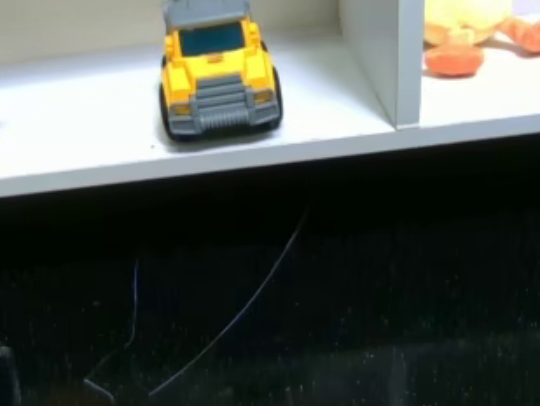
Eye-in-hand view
(1) Say which is nearer to the lens: the spot at 7,76 or the spot at 469,25.
Solution: The spot at 469,25
(2) the camera and the spot at 25,142 more than 80 centimetres apart?
Solution: Nope
(3) If I drew a straight line from the spot at 25,142 to the spot at 193,163, how long would it be?
Solution: About 10.8 centimetres
(4) How far is the spot at 469,25 to the spot at 338,195?
Solution: About 15.3 centimetres
(5) the depth at the spot at 273,258?
Solution: About 37.7 centimetres
(6) Find the depth of the spot at 107,39.
Solution: About 45.4 centimetres
